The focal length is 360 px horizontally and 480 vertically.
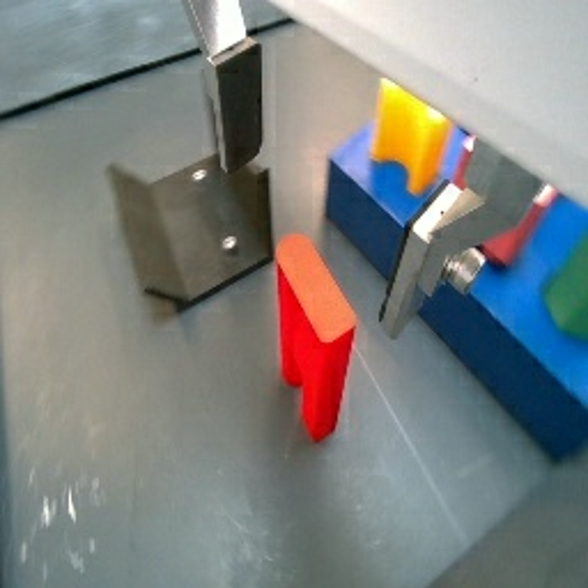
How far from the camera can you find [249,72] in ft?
0.455

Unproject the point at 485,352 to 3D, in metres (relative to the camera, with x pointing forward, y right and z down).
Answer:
(0.246, 0.137, 0.029)

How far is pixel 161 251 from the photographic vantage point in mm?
299

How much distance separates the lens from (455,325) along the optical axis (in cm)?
25.8

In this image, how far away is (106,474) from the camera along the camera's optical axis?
0.774 feet

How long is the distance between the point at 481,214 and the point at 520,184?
0.035 ft

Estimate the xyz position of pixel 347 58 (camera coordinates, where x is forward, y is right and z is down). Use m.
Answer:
(0.463, 0.079, -0.231)

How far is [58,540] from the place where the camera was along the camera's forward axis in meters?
0.219

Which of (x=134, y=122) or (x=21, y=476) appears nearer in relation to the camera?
(x=21, y=476)

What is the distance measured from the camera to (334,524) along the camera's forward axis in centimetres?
22.1

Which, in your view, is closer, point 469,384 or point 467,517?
point 467,517

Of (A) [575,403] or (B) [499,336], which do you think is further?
(B) [499,336]

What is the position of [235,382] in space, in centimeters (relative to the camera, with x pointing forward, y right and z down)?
(26.4, -3.8, 4.7)

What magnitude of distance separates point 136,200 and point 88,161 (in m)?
0.110

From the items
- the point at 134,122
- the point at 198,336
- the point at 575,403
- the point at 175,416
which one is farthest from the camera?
the point at 134,122

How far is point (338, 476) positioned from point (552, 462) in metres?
0.142

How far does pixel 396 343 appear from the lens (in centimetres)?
27.7

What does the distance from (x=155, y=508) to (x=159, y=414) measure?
48 mm

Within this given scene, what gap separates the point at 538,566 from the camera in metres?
0.185

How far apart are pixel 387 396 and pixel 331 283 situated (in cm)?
11.2

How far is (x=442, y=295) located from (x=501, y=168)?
18.4cm

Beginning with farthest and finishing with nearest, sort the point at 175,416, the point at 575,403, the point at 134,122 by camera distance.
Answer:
the point at 134,122, the point at 175,416, the point at 575,403

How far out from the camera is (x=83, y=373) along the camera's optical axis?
10.59 inches
